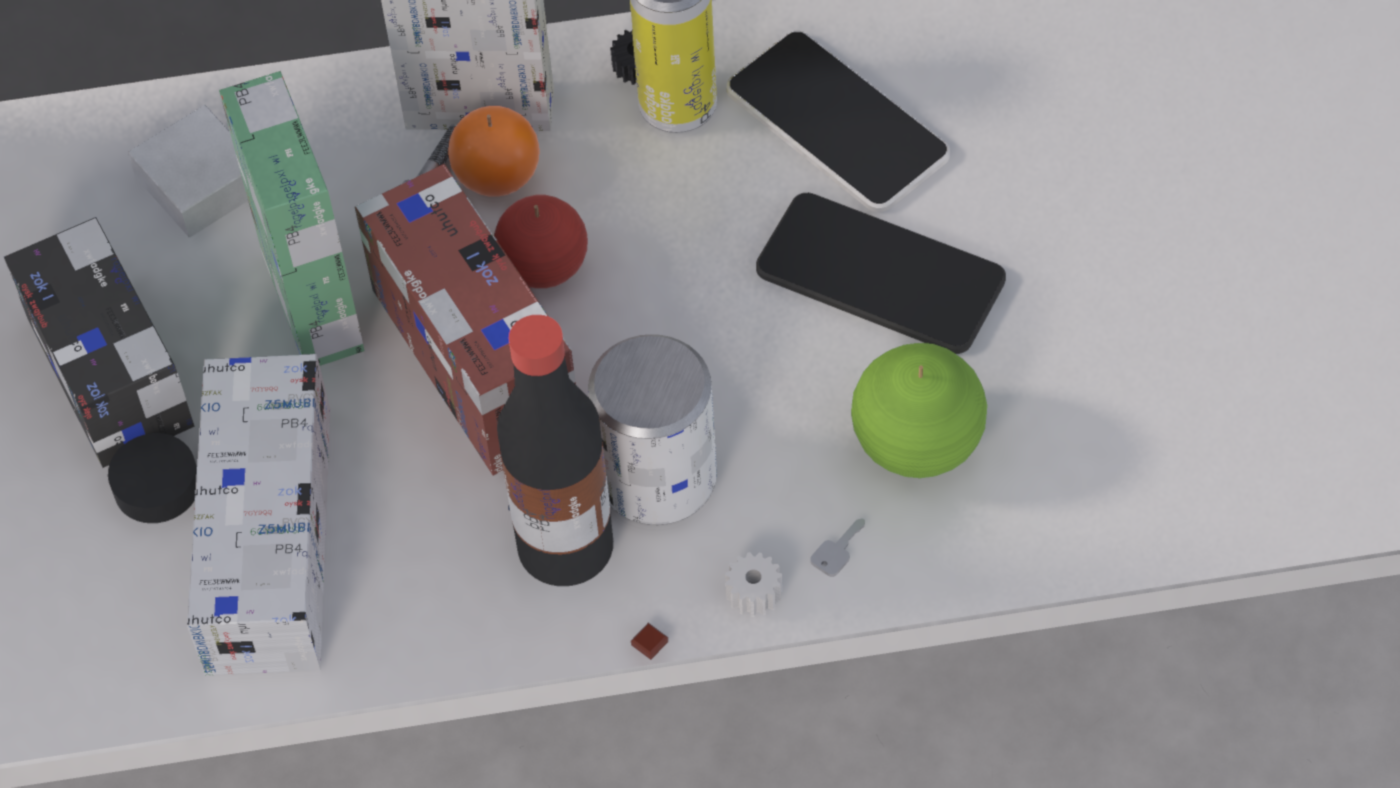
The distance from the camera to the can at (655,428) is 6.0 feet.
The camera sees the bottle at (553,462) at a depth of 5.9 feet.
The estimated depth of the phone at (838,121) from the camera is 6.8 feet.
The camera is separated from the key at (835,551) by 6.3 feet.
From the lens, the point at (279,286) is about 6.5 feet away.
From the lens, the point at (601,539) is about 6.2 feet away.
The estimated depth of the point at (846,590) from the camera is 6.2 feet.
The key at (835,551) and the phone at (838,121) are 1.1 feet apart.
